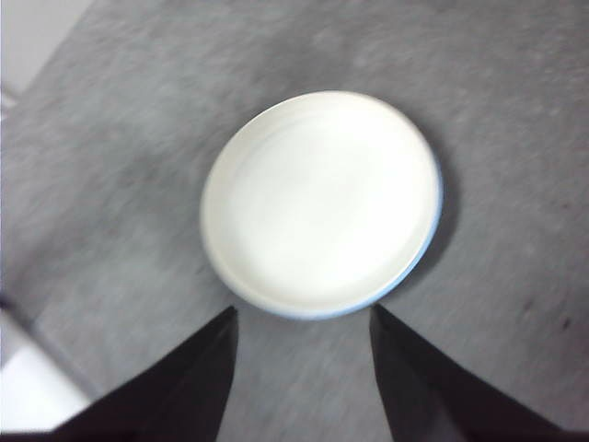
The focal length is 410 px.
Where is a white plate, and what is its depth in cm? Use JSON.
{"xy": [322, 202], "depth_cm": 36.7}
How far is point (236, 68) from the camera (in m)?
0.485
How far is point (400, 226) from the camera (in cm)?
32.9
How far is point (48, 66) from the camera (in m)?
0.647
